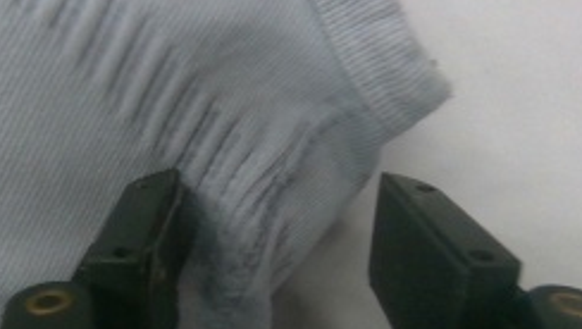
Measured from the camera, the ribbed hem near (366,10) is four inches away.
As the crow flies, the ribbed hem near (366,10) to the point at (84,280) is three inches.
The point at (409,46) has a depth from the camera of four inches.
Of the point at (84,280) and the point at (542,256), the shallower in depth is the point at (84,280).
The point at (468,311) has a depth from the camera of three inches.
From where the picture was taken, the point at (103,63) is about four inches away.
